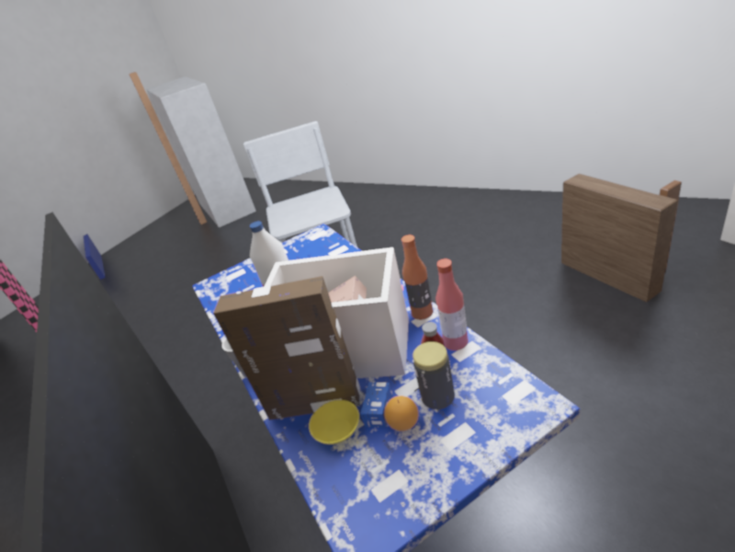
- depth reading for the spot at (233,280): 1.581 m
- estimated 3D distance, the bottle at pixel (450,309) to the jar at pixel (434,375): 0.177 m
- camera-to-spot at (291,328) distance: 0.894 m
- larger camera distance the spot at (695,336) or the box at pixel (289,346): the spot at (695,336)
- nearer to lens (the spot at (291,275) / the jar at pixel (434,375)): the jar at pixel (434,375)
